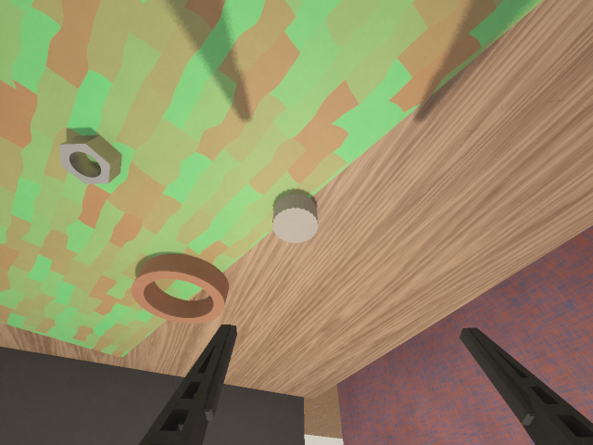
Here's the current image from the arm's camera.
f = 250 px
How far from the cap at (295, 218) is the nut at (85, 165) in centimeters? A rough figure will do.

17 cm

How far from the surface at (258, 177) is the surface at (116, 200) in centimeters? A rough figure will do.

13 cm

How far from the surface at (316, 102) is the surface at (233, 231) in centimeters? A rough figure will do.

14 cm

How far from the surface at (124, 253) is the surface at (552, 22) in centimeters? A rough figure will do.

39 cm

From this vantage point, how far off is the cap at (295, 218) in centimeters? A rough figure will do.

21 cm

